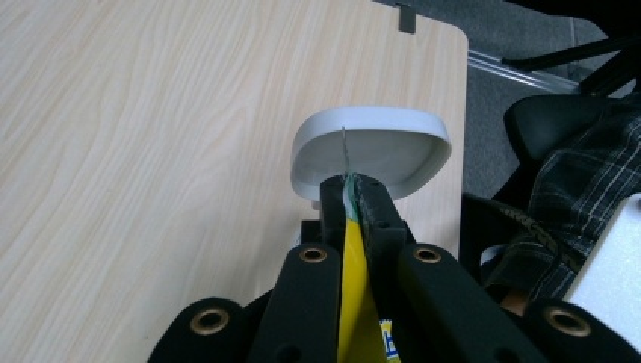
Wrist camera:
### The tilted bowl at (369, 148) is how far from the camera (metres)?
The tilted bowl at (369, 148) lies at roughly 0.161 metres from the camera.

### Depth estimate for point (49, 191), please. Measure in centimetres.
In camera coordinates, point (49, 191) has a depth of 27.5 centimetres.

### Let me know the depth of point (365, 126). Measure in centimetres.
Point (365, 126) lies at roughly 13.2 centimetres from the camera.

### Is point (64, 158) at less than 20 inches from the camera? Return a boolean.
True

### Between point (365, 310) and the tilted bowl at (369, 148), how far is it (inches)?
The actual distance between the tilted bowl at (369, 148) and point (365, 310) is close to 3.8 inches.

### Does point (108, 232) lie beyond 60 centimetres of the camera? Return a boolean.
False

